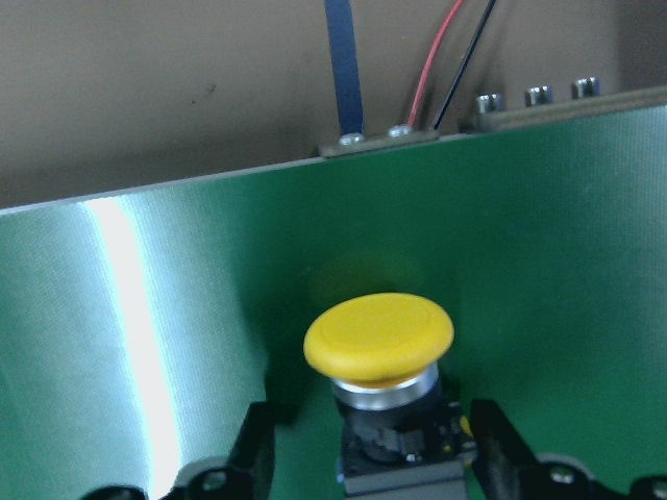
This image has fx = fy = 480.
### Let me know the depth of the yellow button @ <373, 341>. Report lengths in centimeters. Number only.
12

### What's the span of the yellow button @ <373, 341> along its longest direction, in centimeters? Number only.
4

